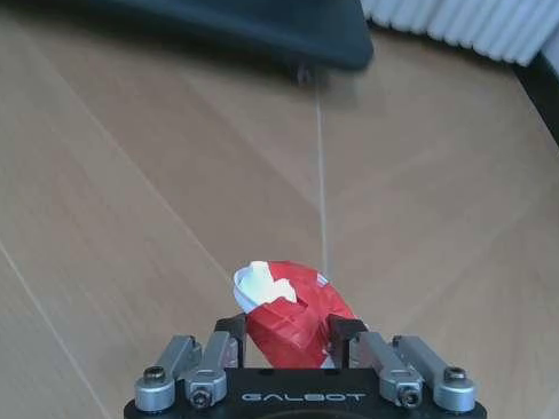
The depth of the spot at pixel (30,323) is 30.6 cm.
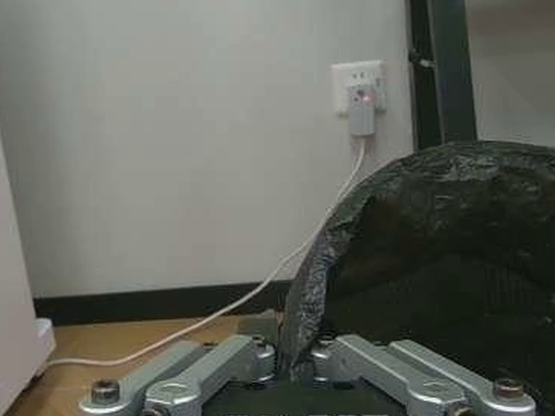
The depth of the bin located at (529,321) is 27.0 cm.
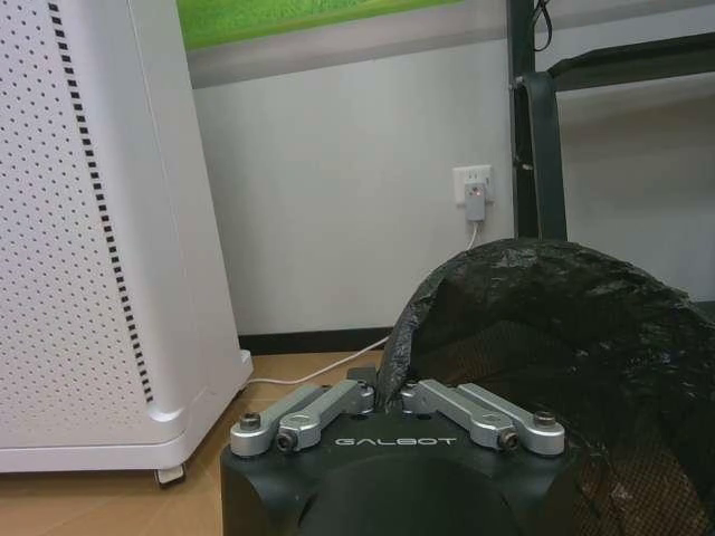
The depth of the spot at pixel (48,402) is 64.9 cm.
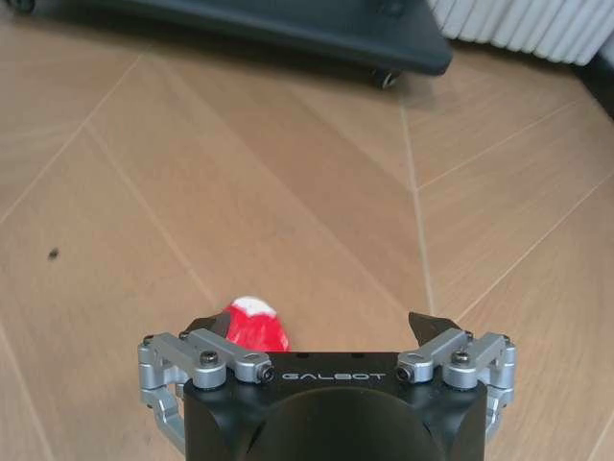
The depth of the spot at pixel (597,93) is 74.7 cm.
